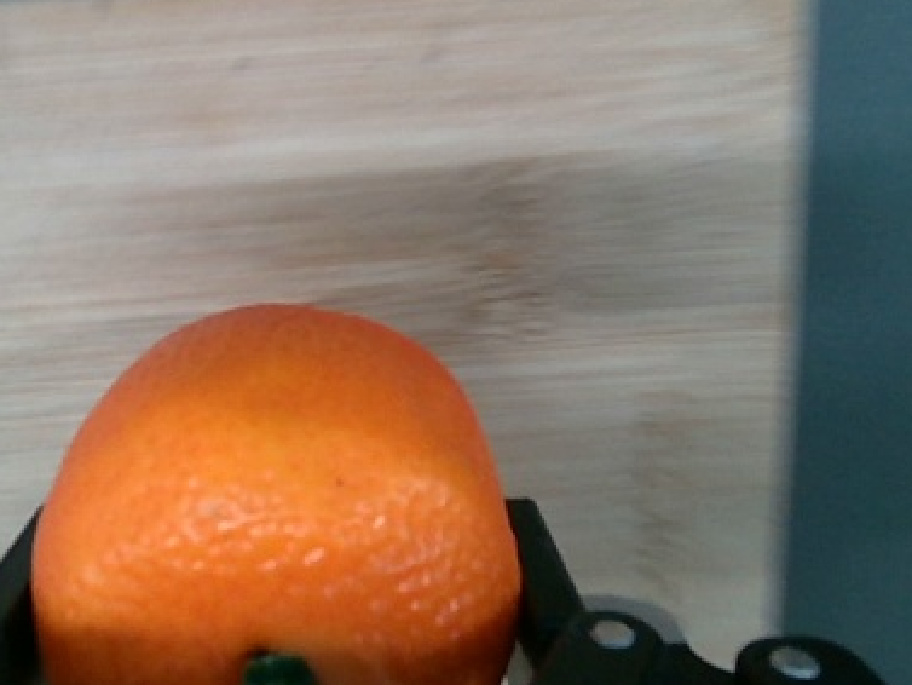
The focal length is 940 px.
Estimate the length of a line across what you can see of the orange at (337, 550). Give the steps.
Physical size ~ 6.2 cm
Edges: (35, 550), (514, 550)
Size in the image = 514 - 35 = 479 px
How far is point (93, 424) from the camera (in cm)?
12.6
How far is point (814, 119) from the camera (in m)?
0.19
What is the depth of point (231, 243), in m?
0.18
